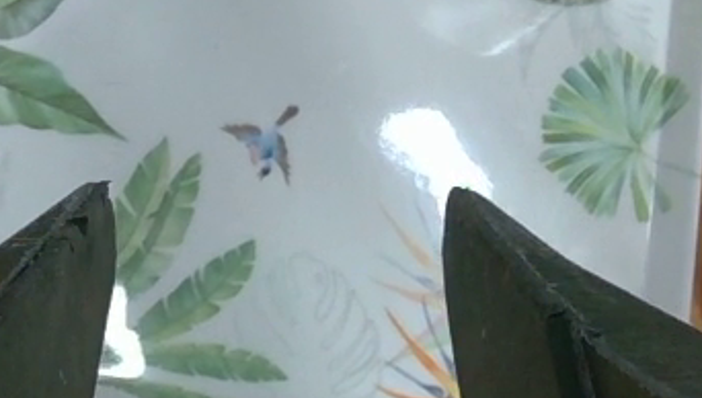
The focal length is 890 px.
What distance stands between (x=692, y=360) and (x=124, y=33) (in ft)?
0.970

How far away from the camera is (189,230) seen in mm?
344

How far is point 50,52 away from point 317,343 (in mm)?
154

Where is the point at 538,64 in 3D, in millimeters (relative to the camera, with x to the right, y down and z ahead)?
(78, -57, 377)

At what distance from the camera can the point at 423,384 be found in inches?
14.14

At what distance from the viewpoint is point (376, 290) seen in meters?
0.357

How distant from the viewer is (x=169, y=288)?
0.342m

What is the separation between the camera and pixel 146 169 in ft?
1.122

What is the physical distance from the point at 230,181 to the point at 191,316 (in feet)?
0.177

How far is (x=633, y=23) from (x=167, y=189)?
0.211 metres

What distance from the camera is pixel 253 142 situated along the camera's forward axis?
13.80 inches

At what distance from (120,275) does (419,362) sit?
0.398 feet

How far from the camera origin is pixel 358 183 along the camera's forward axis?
0.358 meters

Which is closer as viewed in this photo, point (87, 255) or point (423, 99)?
point (87, 255)

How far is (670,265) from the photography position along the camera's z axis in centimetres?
37.5

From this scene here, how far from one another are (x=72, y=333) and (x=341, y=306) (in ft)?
0.793

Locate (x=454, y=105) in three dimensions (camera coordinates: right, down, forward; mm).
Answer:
(42, -39, 368)

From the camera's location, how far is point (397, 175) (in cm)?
36.1

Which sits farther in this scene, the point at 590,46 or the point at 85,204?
the point at 590,46

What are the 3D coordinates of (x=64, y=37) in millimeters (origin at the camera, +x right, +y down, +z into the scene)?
(-114, -64, 339)
